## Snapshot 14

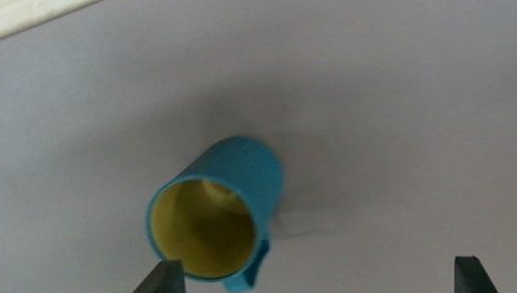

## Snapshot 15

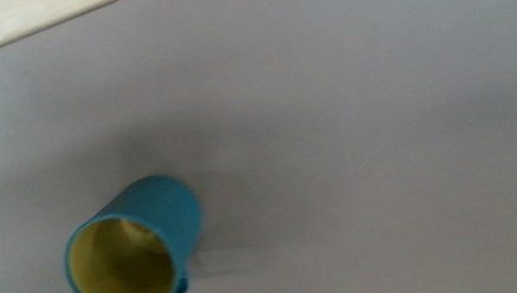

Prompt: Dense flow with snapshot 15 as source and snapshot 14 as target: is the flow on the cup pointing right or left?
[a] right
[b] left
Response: a

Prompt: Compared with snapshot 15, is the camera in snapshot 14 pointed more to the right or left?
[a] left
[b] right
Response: a

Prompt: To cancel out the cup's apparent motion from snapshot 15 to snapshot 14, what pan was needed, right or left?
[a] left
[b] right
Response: b

